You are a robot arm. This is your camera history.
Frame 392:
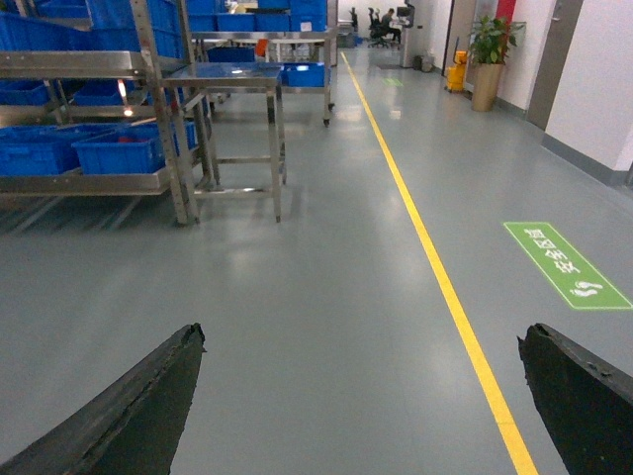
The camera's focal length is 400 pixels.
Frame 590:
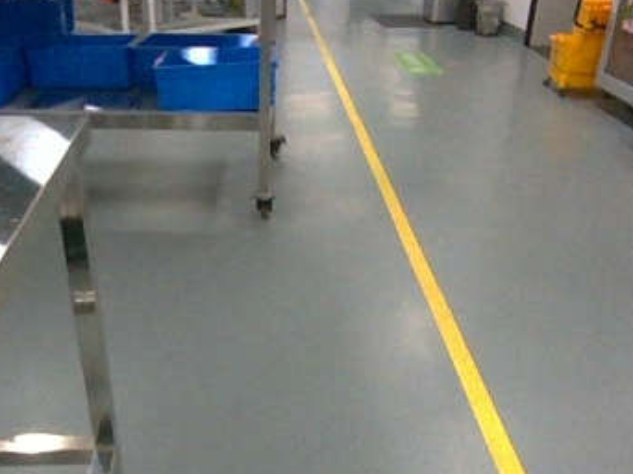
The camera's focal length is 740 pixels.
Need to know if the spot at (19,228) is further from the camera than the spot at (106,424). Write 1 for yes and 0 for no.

0

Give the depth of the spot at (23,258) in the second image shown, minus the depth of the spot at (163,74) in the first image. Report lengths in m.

-1.38 m

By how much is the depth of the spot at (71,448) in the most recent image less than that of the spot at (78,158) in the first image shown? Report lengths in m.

0.83 m

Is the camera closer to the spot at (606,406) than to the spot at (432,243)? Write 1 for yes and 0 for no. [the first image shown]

1

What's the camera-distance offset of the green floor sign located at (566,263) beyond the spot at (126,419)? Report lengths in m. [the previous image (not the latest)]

around 1.87 m

